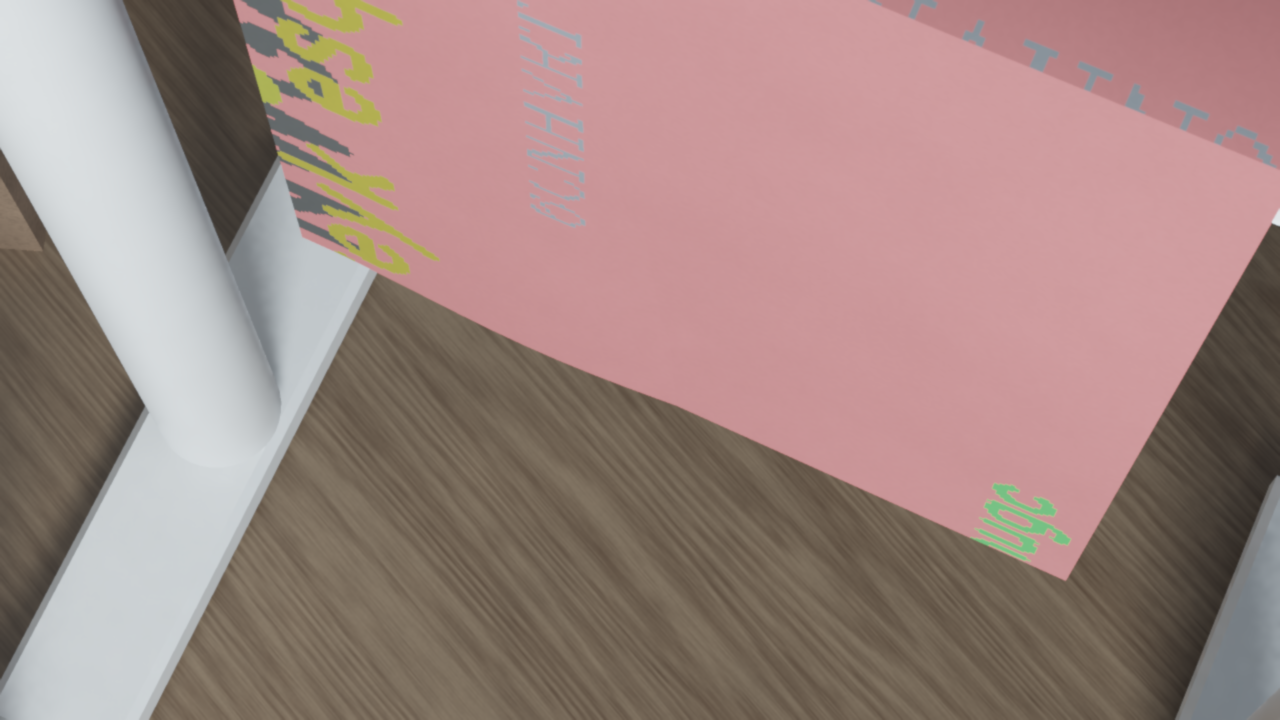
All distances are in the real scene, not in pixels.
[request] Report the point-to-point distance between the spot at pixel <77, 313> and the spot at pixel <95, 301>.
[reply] Approx. 123 mm
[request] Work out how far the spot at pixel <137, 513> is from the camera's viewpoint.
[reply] Approx. 615 mm
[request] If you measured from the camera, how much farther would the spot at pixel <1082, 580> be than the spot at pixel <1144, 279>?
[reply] Approx. 327 mm
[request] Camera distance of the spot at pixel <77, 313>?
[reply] Approx. 641 mm
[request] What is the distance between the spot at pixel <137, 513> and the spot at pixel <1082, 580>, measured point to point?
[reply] Approx. 201 mm
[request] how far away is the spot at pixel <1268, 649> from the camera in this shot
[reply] Approx. 606 mm
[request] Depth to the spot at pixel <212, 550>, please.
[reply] Approx. 613 mm
